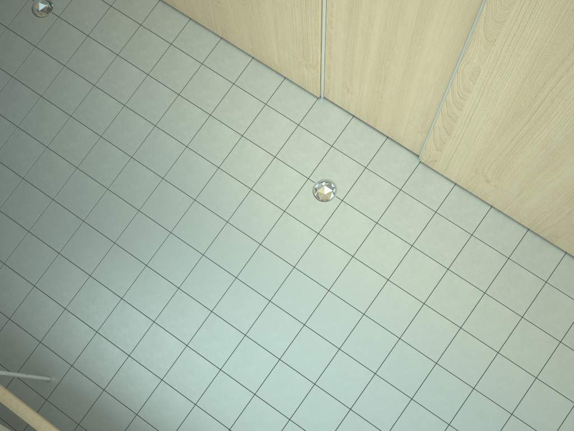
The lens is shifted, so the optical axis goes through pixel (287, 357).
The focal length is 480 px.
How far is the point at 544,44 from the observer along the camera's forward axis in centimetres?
226

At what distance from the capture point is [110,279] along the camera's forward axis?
3747 mm

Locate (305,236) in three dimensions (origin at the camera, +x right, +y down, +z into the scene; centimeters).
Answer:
(14, -94, 369)

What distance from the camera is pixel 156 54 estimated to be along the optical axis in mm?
3938

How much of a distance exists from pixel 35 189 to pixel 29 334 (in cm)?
119

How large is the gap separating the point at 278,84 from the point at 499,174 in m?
1.89

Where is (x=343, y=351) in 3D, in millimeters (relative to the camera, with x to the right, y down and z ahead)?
(423, -50, 3579)

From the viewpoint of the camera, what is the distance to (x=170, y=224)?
3767mm

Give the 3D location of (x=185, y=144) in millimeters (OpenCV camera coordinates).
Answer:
(-815, -1719, 3835)

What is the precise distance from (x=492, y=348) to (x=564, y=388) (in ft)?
1.91

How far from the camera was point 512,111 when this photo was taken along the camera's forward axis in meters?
2.73

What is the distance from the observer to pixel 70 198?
3.84 metres

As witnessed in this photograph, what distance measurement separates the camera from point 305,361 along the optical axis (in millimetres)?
3585

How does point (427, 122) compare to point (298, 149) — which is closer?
point (427, 122)

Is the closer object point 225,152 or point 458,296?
point 458,296

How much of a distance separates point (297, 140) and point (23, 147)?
2.26m

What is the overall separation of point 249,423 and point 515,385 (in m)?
1.98

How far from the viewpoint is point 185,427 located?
11.8ft

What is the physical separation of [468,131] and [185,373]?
257cm

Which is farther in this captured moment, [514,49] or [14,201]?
[14,201]

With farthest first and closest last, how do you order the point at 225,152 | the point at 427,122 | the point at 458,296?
1. the point at 225,152
2. the point at 458,296
3. the point at 427,122

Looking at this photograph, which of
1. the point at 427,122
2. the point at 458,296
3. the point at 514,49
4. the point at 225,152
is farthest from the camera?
the point at 225,152

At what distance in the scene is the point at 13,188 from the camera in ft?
12.7
